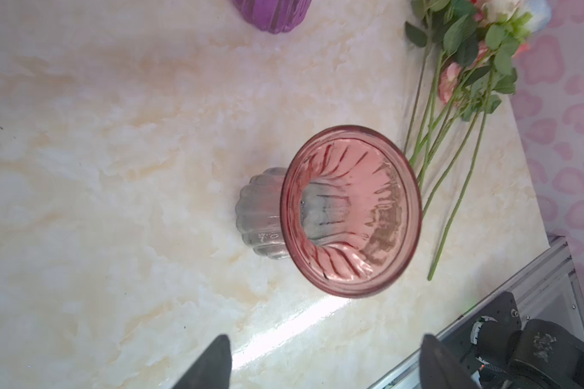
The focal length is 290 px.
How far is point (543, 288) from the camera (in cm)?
57.2
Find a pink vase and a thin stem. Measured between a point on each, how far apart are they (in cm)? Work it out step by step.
Pink vase: pixel (364, 222), depth ~ 20.3 cm
Thin stem: pixel (454, 159), depth ~ 49.4 cm
Gap in the image plane ~ 21.0 cm
Depth gap = 49.4 - 20.3 = 29.1 cm
Total distance = sqrt(gap in the image plane**2 + depth gap**2) = sqrt(21.0**2 + 29.1**2) = 35.9 cm
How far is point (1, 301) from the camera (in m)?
0.26
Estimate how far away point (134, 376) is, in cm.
29.7
